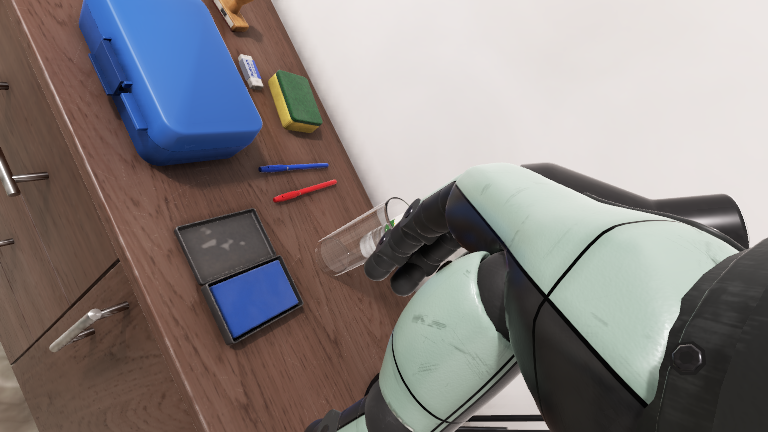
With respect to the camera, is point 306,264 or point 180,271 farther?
point 306,264

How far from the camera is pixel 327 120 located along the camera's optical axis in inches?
29.36

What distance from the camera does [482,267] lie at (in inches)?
3.61

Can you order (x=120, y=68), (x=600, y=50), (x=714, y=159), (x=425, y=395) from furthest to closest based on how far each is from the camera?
(x=600, y=50) → (x=714, y=159) → (x=120, y=68) → (x=425, y=395)

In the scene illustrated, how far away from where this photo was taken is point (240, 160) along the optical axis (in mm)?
558

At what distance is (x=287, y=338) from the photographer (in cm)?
49.9

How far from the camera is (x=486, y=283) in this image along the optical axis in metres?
0.087

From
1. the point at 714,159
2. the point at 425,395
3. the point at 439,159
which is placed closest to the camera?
the point at 425,395

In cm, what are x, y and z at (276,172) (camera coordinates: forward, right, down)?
(59.8, -16.1, -6.5)

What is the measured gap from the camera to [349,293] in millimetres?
608

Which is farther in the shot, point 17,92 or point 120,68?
point 17,92

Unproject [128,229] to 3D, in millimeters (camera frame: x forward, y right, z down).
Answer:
(414, -265, 14)

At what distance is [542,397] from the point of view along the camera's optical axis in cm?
6.9

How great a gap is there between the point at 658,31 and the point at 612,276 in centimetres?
55.0

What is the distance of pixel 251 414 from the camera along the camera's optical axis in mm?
430

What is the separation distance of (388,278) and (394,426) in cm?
59.4

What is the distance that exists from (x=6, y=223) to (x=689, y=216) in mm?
876

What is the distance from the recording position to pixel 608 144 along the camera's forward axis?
1.717 ft

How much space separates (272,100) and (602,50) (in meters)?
0.484

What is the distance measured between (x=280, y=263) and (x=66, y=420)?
20.76 inches

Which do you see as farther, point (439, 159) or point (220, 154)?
point (439, 159)

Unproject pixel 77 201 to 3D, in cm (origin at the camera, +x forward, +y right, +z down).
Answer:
(46.9, -36.0, -1.7)

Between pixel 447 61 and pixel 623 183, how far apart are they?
30.5 centimetres
